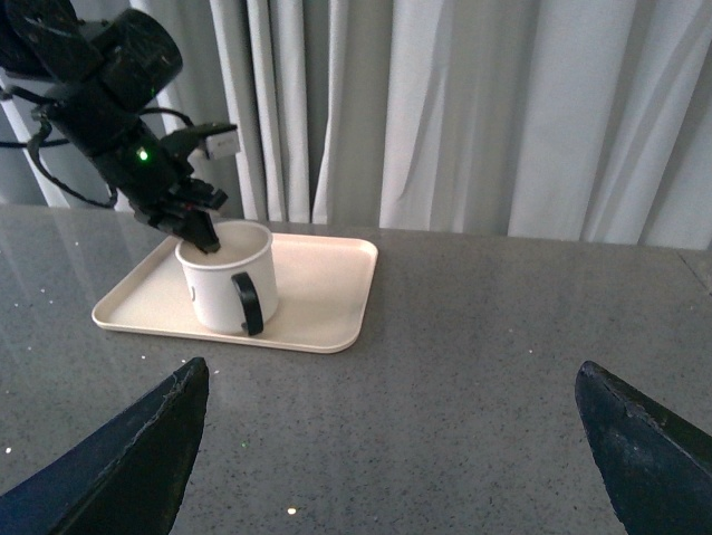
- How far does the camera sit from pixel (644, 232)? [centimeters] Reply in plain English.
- Pixel (644, 232) sits 61.7 cm from the camera.
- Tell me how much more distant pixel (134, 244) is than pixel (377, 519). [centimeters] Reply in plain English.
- The difference in camera distance, pixel (134, 244) minus pixel (377, 519), is 35.0 cm.
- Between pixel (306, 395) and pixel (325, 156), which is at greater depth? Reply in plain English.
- For pixel (306, 395) versus pixel (325, 156), the deeper object is pixel (325, 156).
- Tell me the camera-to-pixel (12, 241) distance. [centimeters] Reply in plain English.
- From where the picture was taken, pixel (12, 241) is about 66.4 cm away.
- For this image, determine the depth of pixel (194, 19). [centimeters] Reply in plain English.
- Relative to the camera, pixel (194, 19) sits at a depth of 59.2 cm.
